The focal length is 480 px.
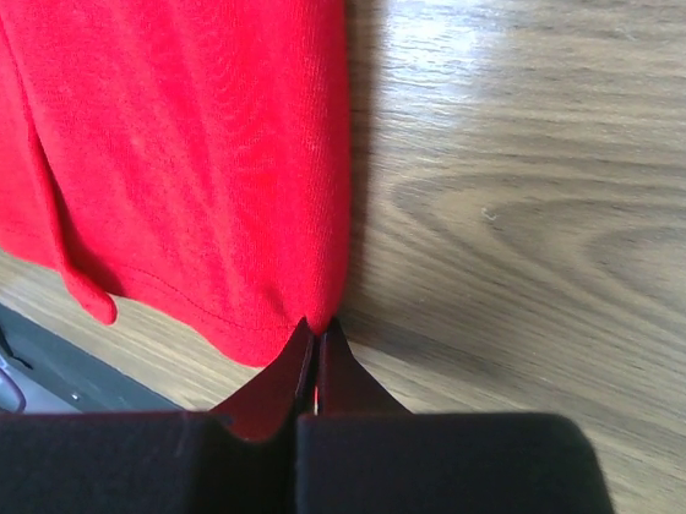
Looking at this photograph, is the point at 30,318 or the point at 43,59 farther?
the point at 30,318

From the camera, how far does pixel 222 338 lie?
175 millimetres

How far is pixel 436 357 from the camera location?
0.134m

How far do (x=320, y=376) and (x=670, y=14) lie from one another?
0.271 feet

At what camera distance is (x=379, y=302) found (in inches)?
5.19

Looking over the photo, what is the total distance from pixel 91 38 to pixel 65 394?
1.271ft

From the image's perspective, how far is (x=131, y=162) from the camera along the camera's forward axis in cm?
14.9

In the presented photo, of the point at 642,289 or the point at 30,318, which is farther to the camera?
the point at 30,318

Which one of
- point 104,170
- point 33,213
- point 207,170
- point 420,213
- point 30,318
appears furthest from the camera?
point 30,318

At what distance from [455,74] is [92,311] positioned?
19.8 centimetres

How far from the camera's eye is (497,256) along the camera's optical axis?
0.339 feet

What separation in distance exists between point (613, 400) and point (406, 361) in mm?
54

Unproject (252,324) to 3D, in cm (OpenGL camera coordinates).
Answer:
(-3.0, -2.2, -15.8)

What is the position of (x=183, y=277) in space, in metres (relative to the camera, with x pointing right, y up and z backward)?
(-0.057, -0.007, -0.170)

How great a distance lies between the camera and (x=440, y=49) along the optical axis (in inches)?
3.29

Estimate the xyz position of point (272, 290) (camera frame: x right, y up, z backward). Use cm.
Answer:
(-2.1, -1.0, -14.5)

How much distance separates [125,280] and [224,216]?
0.087m

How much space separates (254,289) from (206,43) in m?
0.070

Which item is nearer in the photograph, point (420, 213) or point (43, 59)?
point (420, 213)

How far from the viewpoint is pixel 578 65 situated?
0.074 meters

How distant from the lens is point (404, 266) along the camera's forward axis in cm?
11.9

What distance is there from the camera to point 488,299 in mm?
112

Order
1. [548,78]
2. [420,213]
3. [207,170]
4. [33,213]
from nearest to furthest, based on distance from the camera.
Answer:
[548,78]
[420,213]
[207,170]
[33,213]
